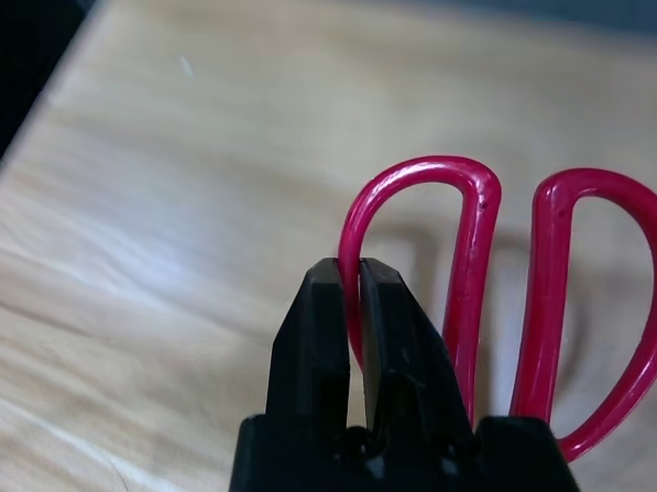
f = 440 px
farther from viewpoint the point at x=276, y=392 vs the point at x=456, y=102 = point at x=456, y=102
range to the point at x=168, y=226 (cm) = 20.1
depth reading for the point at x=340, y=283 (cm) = 10.7
